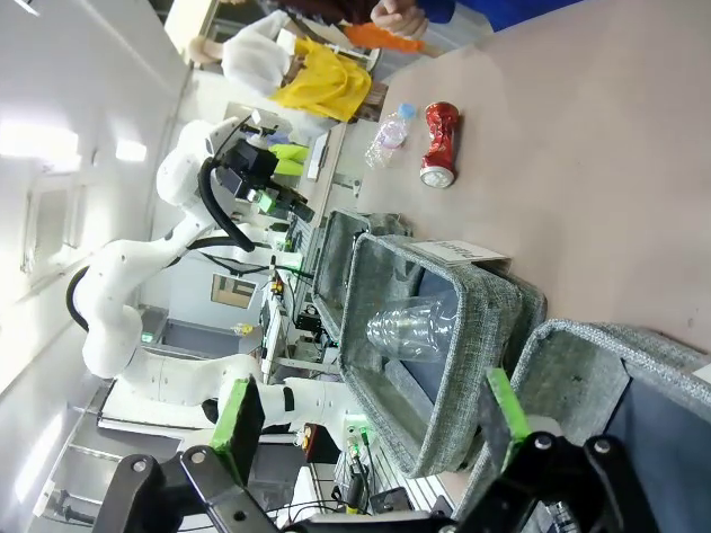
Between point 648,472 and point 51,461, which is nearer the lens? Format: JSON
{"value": "point 648,472"}
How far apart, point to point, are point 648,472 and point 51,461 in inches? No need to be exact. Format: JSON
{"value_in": 150}
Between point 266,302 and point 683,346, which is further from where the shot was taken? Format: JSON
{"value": "point 266,302"}
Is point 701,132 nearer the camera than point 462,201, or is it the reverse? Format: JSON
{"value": "point 701,132"}
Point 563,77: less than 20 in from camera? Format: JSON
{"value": true}
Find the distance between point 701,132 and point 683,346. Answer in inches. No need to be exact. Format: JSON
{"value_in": 6}
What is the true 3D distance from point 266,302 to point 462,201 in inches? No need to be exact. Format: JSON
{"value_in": 98}
